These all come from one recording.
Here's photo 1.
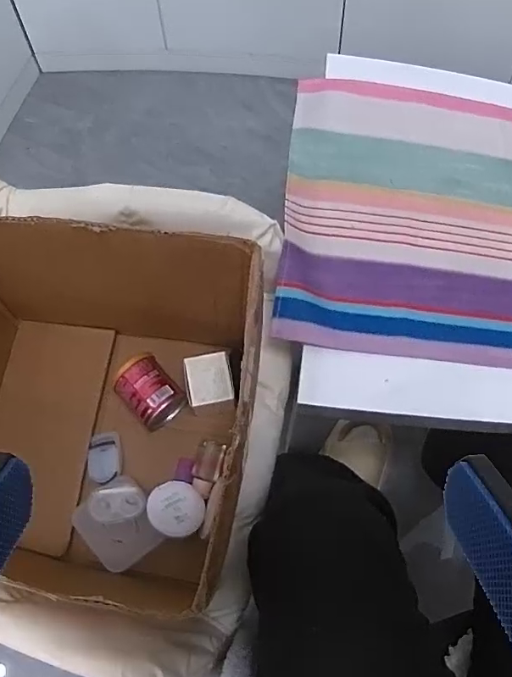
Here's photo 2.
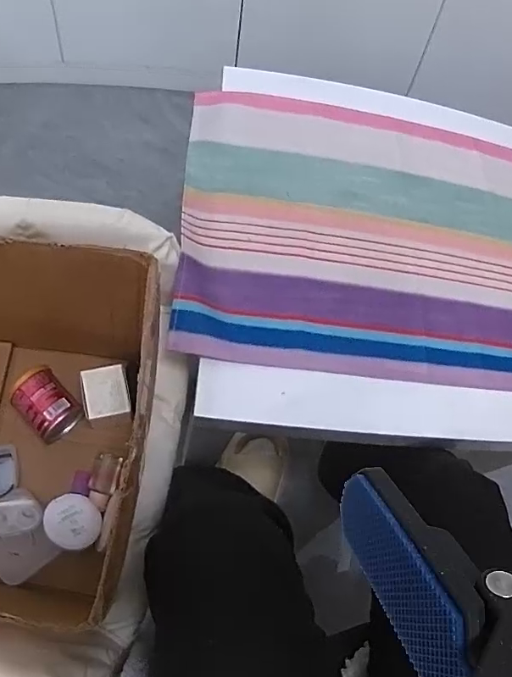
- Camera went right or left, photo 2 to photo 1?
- Left.
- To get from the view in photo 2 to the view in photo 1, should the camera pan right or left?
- Left.
